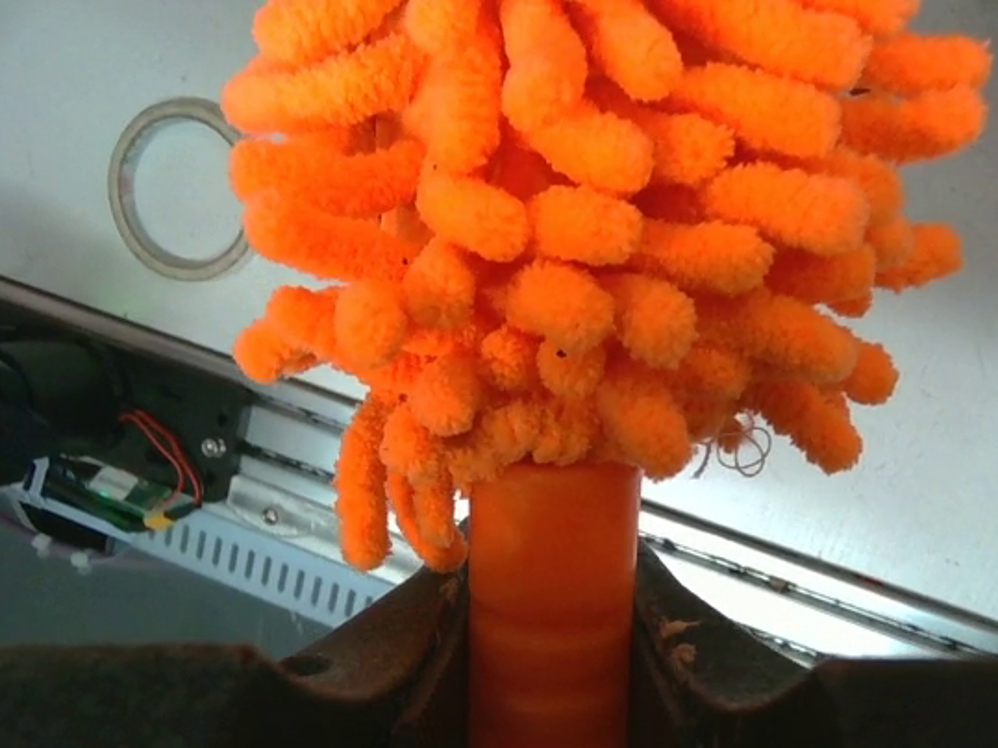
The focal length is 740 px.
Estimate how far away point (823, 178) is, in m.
0.086
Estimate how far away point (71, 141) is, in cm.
40.5
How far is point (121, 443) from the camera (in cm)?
41.9
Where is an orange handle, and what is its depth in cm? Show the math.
Location: (552, 563)
Edge pixels: (471, 673), (626, 680)
Size in pixels = sqrt((626 - 471)**2 + (680 - 673)**2) = 155 px
Real size ~ 2.3 cm
Depth = focal length * real size / size in pixels = 740 * 2.3 / 155 = 11.0 cm
